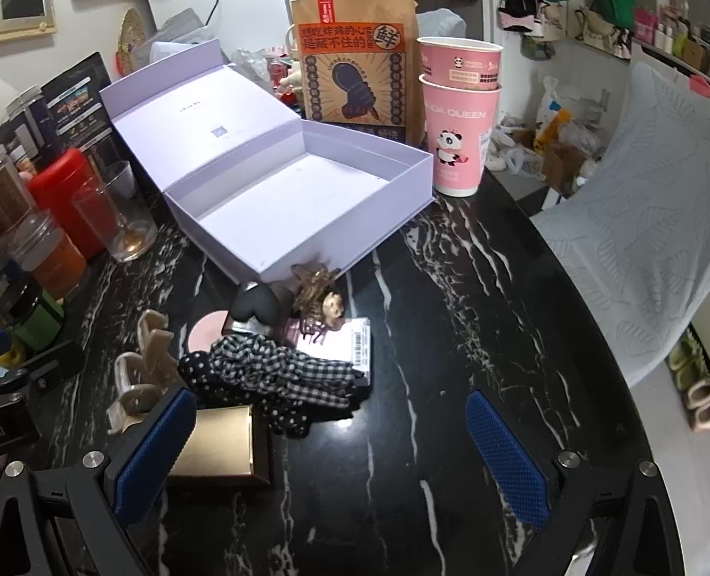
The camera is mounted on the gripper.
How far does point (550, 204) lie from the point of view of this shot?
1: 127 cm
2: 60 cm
1
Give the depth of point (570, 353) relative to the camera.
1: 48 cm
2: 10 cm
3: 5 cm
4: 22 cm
4
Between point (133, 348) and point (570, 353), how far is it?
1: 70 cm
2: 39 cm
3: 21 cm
2
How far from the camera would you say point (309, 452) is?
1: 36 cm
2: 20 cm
2
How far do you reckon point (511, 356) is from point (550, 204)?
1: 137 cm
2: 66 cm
1
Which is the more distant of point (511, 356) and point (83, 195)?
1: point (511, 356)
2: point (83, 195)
2
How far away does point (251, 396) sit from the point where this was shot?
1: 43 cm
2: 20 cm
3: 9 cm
2
